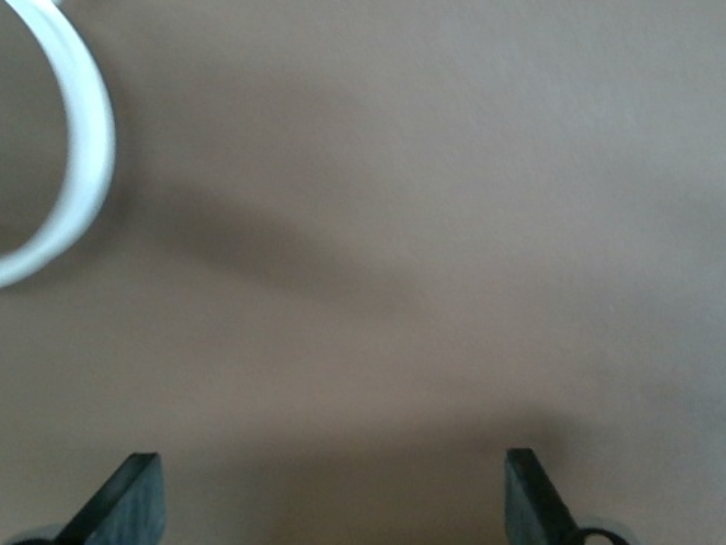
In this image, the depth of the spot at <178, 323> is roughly 311 mm.
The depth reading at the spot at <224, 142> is 279 mm.
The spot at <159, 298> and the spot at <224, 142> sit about 89 mm from each other.
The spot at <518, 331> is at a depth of 318 mm.
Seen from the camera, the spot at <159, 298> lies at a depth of 306 mm.
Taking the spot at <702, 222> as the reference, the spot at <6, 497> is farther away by 45 mm.
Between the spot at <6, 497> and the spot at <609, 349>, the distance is 354 mm.
